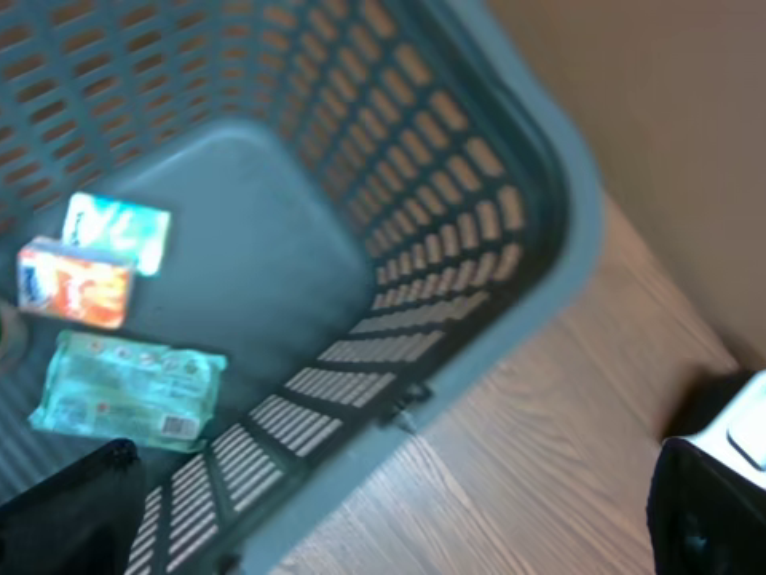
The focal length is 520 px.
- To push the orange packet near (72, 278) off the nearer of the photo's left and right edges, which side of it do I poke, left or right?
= right
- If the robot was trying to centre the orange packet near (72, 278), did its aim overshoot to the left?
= no
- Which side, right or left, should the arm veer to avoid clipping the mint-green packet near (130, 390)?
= right
